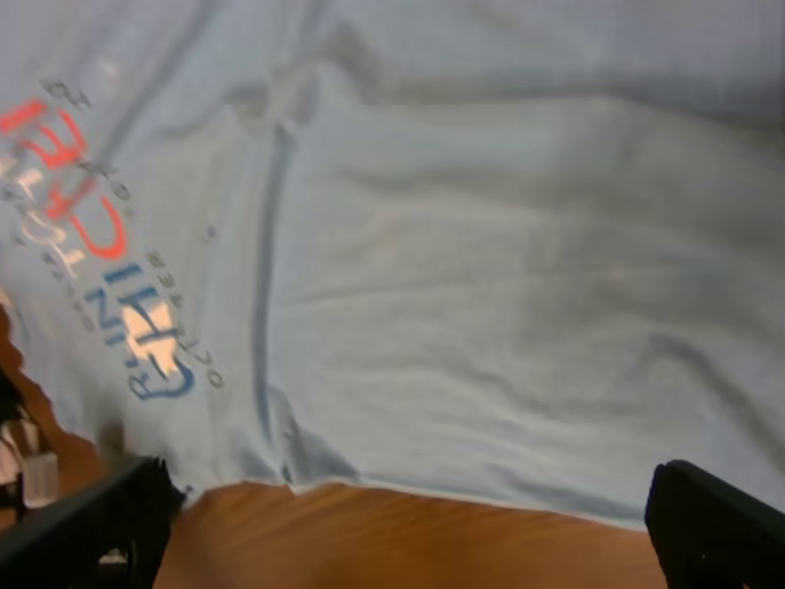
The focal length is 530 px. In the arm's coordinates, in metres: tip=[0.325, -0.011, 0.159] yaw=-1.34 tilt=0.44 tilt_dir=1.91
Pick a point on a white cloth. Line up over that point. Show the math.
White cloth: pixel (499, 275)
Spot straight below the gripper: (578, 211)
Offset right in the picture: about -0.033 m
Offset up in the picture: about -0.039 m
Picture right, in the arm's axes = (cos(yaw), sin(yaw)) = (cos(-1.34), sin(-1.34)) = (0.229, -0.973)
Picture up, in the arm's axes = (-sin(yaw), cos(yaw)) = (0.973, 0.229)
Move = offset right * picture right + offset up * picture up = -0.033 * (0.229, -0.973) + (-0.039) * (0.973, 0.229) = (-0.046, 0.023) m
Goal = tip + move = (0.325, -0.011) + (-0.046, 0.023) = (0.279, 0.012) m
Length of the move = sqrt((-0.046)^2 + 0.023^2) = 0.051 m
Lined up already (within 0.02 m)? 0.051 >= 0.02, so no
